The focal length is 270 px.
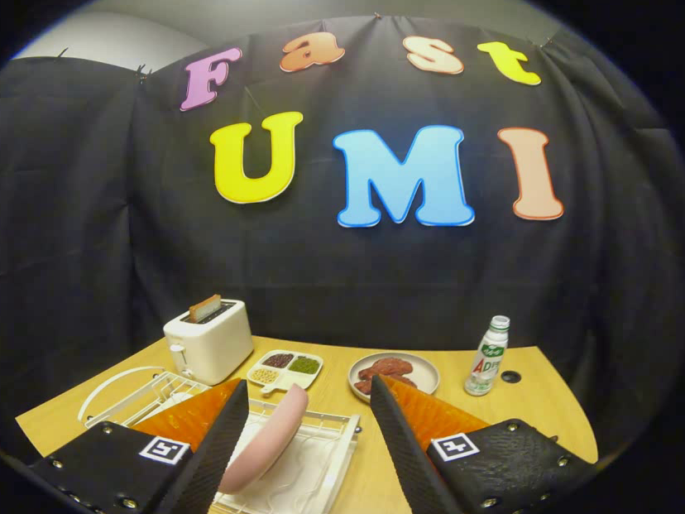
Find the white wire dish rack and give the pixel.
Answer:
(313, 470)

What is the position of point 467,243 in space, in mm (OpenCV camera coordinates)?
(340, -45, 680)

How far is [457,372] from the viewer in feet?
1.836

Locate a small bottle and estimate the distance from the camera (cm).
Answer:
[487, 356], 44.2 cm

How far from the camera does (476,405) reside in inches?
16.64

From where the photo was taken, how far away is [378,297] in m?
0.749

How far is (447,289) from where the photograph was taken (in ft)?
2.326

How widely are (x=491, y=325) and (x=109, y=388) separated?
2.858 ft

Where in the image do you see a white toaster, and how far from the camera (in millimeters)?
(210, 342), 501 millimeters

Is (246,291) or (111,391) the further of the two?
(246,291)

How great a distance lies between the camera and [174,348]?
45.4 cm

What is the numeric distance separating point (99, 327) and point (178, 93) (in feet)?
3.716

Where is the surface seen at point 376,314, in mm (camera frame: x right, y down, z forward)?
(101, 185, 757)

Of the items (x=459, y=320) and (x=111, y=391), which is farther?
(x=459, y=320)

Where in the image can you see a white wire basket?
(140,391)

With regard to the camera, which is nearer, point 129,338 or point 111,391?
point 111,391

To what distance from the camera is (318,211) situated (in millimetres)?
745

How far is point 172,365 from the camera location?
1.813 ft

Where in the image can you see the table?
(537, 408)

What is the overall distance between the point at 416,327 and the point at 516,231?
42.8 cm

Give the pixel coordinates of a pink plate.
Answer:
(269,441)

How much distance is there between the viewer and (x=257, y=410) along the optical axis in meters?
0.414

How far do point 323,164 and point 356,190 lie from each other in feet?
0.423
